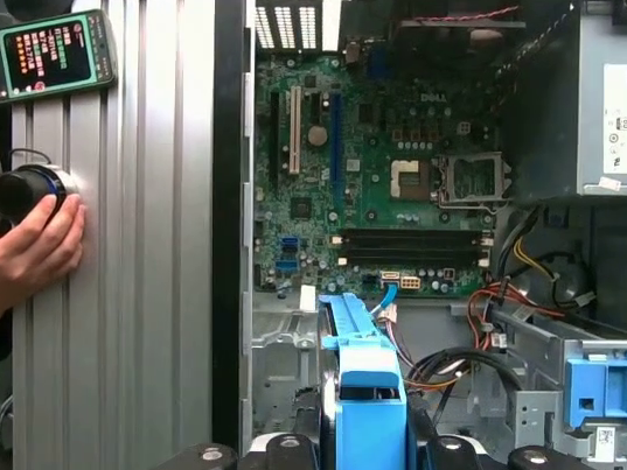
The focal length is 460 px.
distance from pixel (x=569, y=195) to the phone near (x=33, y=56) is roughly 0.524 m
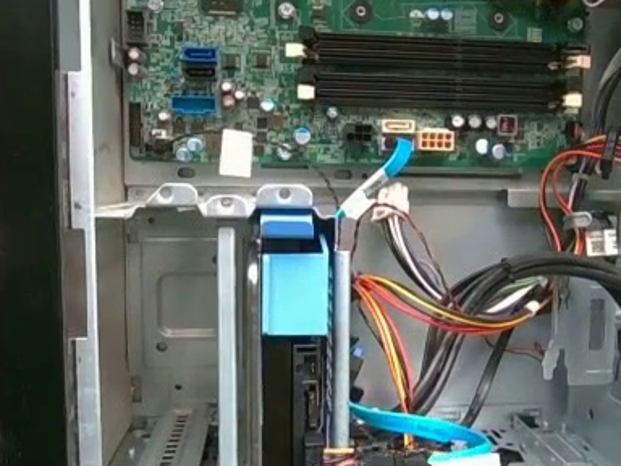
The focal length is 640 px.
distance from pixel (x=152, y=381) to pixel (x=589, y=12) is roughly 0.323 m
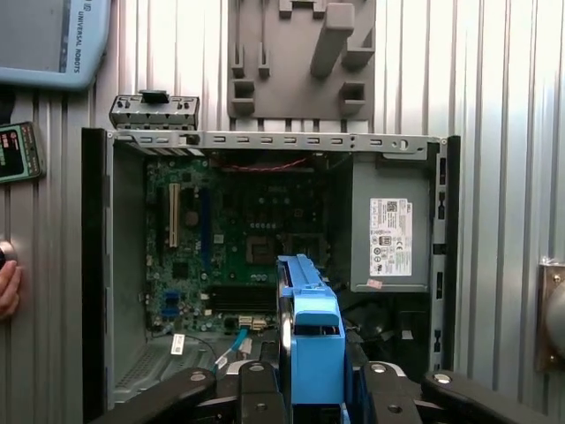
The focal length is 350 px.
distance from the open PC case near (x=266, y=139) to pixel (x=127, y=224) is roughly 0.206 m
